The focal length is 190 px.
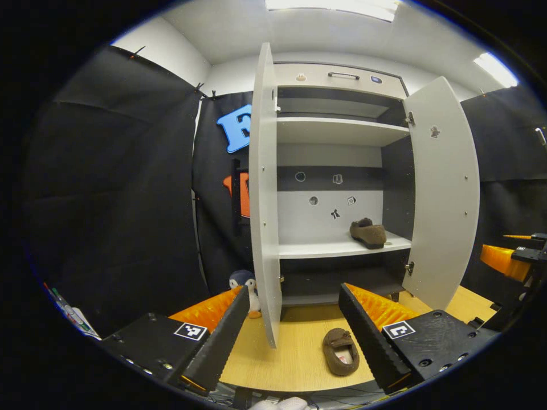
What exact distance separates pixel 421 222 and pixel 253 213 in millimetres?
530

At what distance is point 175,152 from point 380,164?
45.71 inches

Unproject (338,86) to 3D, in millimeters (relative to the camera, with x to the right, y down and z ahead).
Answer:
(220, -493, 500)

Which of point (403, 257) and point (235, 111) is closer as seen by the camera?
point (403, 257)

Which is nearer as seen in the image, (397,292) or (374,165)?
(397,292)

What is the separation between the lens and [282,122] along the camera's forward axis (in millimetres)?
530

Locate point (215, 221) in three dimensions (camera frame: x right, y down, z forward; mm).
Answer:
(-397, 126, 1182)

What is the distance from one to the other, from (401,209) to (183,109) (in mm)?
1391

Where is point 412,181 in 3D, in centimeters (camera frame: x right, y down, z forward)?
(48.4, -9.7, 50.1)

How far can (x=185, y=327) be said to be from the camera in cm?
6.9

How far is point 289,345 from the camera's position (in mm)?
368

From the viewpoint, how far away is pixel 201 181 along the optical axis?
117.5 centimetres

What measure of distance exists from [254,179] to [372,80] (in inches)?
27.18

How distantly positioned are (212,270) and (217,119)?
1.25 metres

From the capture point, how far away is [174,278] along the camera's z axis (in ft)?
3.01

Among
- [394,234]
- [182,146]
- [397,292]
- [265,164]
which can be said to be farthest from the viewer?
[182,146]

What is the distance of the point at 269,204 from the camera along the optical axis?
1.227 ft

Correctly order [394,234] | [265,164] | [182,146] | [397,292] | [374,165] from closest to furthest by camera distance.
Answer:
[265,164] → [397,292] → [394,234] → [374,165] → [182,146]

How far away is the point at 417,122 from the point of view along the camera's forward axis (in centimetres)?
40.6

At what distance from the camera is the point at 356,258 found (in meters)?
0.74

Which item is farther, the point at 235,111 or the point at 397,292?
the point at 235,111

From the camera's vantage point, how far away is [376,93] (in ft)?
1.57

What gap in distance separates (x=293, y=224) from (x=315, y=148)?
0.40m
